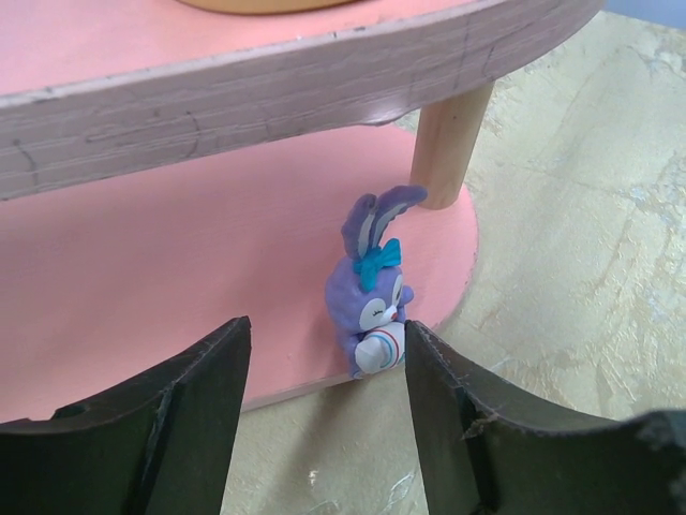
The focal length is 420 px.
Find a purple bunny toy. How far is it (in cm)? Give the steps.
Location: (368, 295)
Endpoints: (331, 275), (402, 284)
Apparent size = √((402 - 331)² + (284 - 275)²) = 72 px
True size ≈ 2.9 cm
Depth = focal length · true size / apparent size = 420 · 2.9 / 72 = 16.9 cm
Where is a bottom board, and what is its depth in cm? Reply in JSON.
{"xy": [122, 268], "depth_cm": 22.8}
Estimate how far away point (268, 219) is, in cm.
24.1
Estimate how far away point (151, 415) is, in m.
0.073
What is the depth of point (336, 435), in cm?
20.9
